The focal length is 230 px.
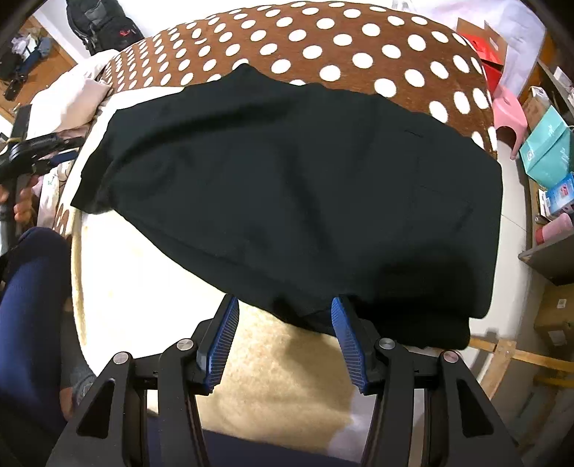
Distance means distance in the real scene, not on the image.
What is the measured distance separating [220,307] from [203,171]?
0.495 feet

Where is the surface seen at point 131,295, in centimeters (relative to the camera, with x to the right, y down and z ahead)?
(-17.0, 6.6, 19.8)

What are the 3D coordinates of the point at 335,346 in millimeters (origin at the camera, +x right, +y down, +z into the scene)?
(36, 83, 149)

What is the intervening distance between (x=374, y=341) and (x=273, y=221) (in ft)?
0.40

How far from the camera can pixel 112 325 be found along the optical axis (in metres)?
0.19

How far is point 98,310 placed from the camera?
20.5 cm

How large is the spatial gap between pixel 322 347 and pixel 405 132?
177mm

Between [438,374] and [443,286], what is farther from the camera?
[443,286]

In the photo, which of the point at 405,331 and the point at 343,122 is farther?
the point at 343,122

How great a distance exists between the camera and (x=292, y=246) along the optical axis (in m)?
0.17

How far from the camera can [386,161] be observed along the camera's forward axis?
0.503ft

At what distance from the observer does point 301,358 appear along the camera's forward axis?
0.496 feet

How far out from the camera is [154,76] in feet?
0.98

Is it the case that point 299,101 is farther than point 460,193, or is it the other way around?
point 299,101

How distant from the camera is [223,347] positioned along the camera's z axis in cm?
8.4

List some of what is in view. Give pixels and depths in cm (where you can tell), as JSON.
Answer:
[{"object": "pink stool", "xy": [510, 110]}, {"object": "cream blanket", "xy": [270, 380], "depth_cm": 15.0}, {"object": "black pants", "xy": [303, 188], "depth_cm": 17.5}, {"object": "shelf", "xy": [551, 260]}]

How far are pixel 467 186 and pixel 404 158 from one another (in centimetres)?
5.8

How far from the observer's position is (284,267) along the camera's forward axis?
168mm
